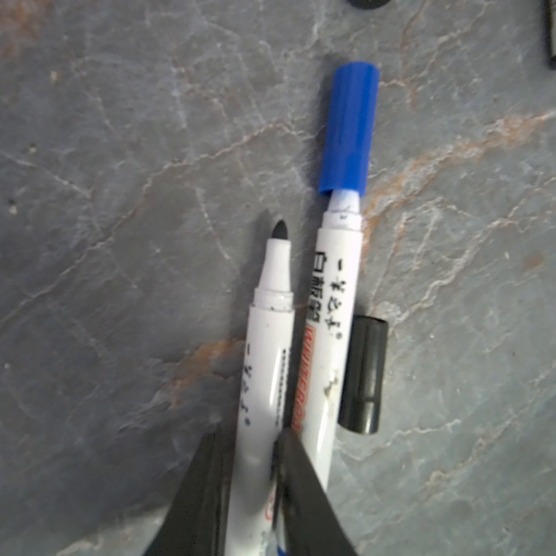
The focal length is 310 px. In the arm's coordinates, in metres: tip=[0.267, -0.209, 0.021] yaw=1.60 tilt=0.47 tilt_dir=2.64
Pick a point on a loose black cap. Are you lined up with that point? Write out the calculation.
Loose black cap: at (363, 373)
Where the gripper would land: (241, 454)
Gap right in the picture ≈ 0.040 m
Gap up in the picture ≈ 0.020 m
Picture right, in the arm's axes = (cos(yaw), sin(yaw)) = (cos(1.60), sin(1.60)) = (-0.029, 1.000)
Picture up, in the arm's axes = (-sin(yaw), cos(yaw)) = (-1.000, -0.029)
Move = gap right * picture right + gap up * picture up = 0.040 * (-0.029, 1.000) + 0.020 * (-1.000, -0.029) = (-0.021, 0.039) m
Target = tip + move = (0.267, -0.209) + (-0.021, 0.039) = (0.246, -0.170) m
Distance to move = sqrt((-0.021)^2 + 0.039^2) = 0.044 m
Lined up (within 0.02 m)? 0.044 >= 0.02, so no
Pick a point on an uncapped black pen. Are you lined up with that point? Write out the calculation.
Uncapped black pen: at (268, 366)
Where the gripper would land: (241, 454)
Gap right in the picture ≈ 0.008 m
Gap up in the picture ≈ 0.026 m
Picture right, in the arm's axes = (cos(yaw), sin(yaw)) = (cos(1.60), sin(1.60)) = (-0.029, 1.000)
Picture up, in the arm's axes = (-sin(yaw), cos(yaw)) = (-1.000, -0.029)
Move = gap right * picture right + gap up * picture up = 0.008 * (-0.029, 1.000) + 0.026 * (-1.000, -0.029) = (-0.026, 0.007) m
Target = tip + move = (0.267, -0.209) + (-0.026, 0.007) = (0.241, -0.202) m
Distance to move = sqrt((-0.026)^2 + 0.007^2) = 0.027 m
Lined up (within 0.02 m)? 0.027 >= 0.02, so no
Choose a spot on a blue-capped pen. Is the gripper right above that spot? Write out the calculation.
Blue-capped pen: at (329, 308)
Where the gripper would land: (241, 454)
Gap right in the picture ≈ 0.026 m
Gap up in the picture ≈ 0.040 m
Picture right, in the arm's axes = (cos(yaw), sin(yaw)) = (cos(1.60), sin(1.60)) = (-0.029, 1.000)
Picture up, in the arm's axes = (-sin(yaw), cos(yaw)) = (-1.000, -0.029)
Move = gap right * picture right + gap up * picture up = 0.026 * (-0.029, 1.000) + 0.040 * (-1.000, -0.029) = (-0.041, 0.025) m
Target = tip + move = (0.267, -0.209) + (-0.041, 0.025) = (0.226, -0.184) m
Distance to move = sqrt((-0.041)^2 + 0.025^2) = 0.048 m
Lined up (within 0.02 m)? 0.048 >= 0.02, so no
